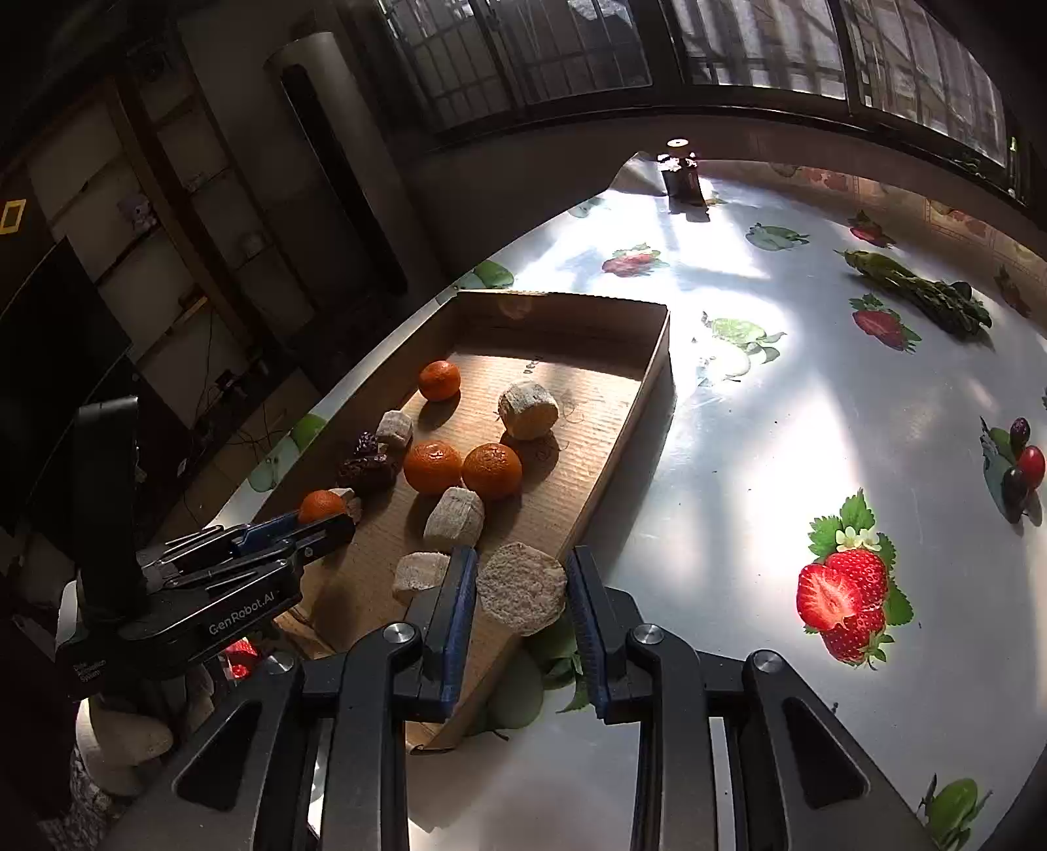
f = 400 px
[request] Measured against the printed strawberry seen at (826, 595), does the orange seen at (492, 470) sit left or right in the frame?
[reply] Left.
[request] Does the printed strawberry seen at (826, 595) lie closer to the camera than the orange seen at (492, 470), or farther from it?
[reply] Closer.
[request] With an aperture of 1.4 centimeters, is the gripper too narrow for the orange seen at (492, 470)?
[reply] Yes.
